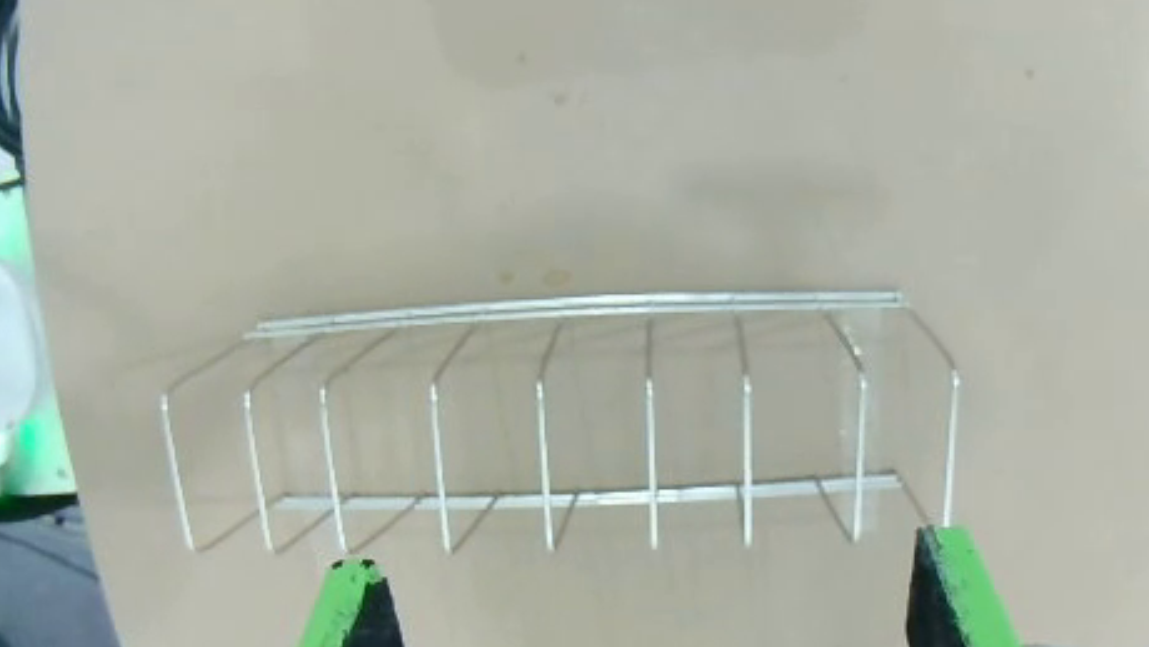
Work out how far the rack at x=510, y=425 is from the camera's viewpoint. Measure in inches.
approximately 16.2 in
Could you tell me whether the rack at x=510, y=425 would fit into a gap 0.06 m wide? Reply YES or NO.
NO
